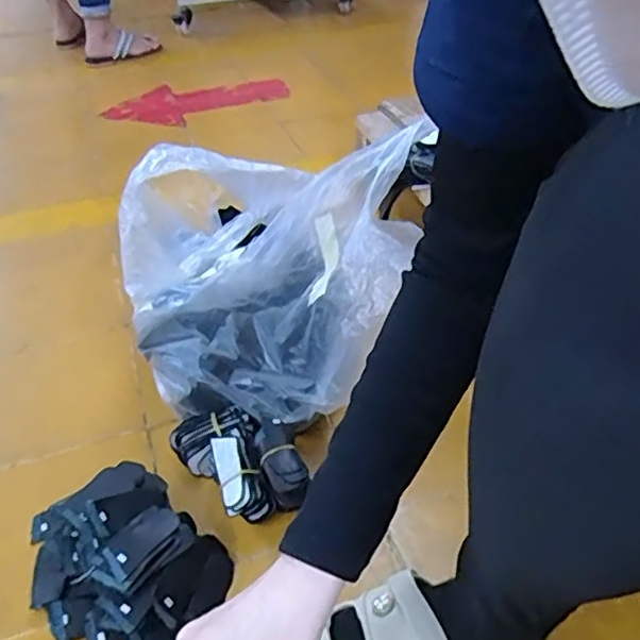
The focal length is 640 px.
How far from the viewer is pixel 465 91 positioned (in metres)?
0.35

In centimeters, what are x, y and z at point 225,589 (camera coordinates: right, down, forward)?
(-8.6, 24.6, 58.7)

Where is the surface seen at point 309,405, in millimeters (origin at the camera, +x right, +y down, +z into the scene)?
(-11, 92, 688)

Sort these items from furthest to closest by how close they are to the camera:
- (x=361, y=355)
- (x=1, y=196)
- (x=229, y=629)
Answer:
(x=1, y=196)
(x=361, y=355)
(x=229, y=629)

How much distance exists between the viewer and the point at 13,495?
672 mm

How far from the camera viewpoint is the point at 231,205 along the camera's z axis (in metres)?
0.95

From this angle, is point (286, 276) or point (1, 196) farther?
point (1, 196)

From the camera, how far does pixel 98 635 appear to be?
0.53 meters

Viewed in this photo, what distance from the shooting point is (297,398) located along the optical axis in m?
0.69

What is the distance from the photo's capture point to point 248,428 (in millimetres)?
680

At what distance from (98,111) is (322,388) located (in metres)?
1.09

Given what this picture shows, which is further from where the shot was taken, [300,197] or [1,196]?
[1,196]

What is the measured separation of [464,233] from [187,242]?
1.769 ft

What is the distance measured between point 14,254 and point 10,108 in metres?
0.67

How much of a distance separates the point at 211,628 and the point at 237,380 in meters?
0.35

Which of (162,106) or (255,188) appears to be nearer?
(255,188)

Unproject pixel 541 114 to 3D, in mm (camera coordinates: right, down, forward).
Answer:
(112, -104, 325)

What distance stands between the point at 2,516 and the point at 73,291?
0.37 metres

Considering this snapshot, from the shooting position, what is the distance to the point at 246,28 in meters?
1.81

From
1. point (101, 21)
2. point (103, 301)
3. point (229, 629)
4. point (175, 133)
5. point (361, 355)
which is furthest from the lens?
point (101, 21)

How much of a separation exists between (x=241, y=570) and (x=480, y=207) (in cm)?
39.7

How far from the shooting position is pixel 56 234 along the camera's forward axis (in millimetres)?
1034

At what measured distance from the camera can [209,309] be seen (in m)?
0.72
